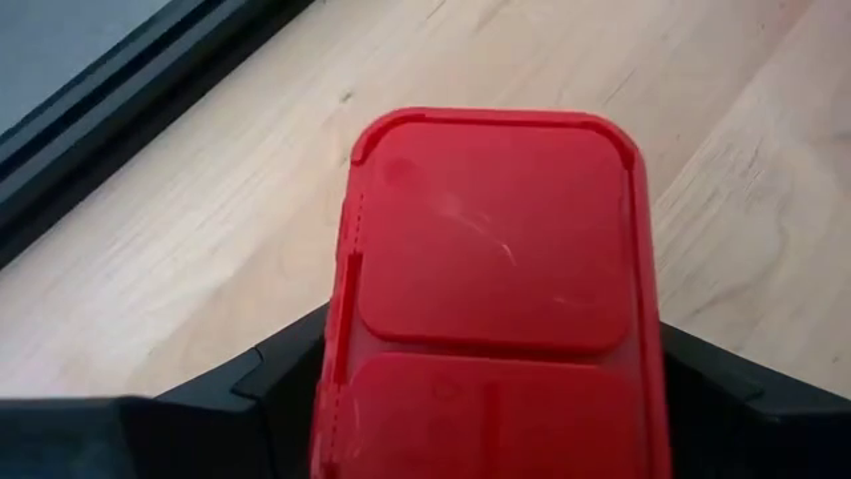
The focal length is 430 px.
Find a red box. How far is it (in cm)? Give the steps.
Pixel: (492, 370)
Opposite edges: (334, 294), (654, 294)
Size in pixels = 654 - 334 = 320 px
Physical size ~ 4.6 cm
Depth = focal length * physical size / size in pixels = 430 * 4.6 / 320 = 6.2 cm
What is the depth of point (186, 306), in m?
0.143
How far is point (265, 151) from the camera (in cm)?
16.0
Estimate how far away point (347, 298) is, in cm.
6.2
